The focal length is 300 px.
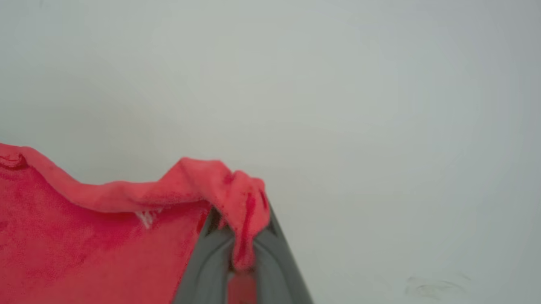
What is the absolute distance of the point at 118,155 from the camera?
1.595 feet

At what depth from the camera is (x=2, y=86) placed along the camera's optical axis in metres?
0.475

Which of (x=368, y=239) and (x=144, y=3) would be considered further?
(x=368, y=239)

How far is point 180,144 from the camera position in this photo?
453 millimetres

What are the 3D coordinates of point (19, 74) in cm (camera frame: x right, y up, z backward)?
(-42.5, 13.4, -45.8)

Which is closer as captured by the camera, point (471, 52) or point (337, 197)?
point (471, 52)

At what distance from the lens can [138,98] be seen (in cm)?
43.4

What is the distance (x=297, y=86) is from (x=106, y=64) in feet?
0.925

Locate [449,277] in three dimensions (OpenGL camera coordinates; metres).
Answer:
(0.276, -0.194, -0.469)

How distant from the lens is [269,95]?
39.7 centimetres

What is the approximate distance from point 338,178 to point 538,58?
0.247 m

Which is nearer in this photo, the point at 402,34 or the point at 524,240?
the point at 402,34

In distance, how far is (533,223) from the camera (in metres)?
0.407

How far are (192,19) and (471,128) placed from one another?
0.361 meters

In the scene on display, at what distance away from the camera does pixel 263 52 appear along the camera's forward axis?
1.231ft

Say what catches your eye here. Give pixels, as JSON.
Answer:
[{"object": "garment", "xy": [32, 230]}]

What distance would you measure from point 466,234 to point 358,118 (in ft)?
0.764

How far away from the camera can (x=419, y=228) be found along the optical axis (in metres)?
0.441
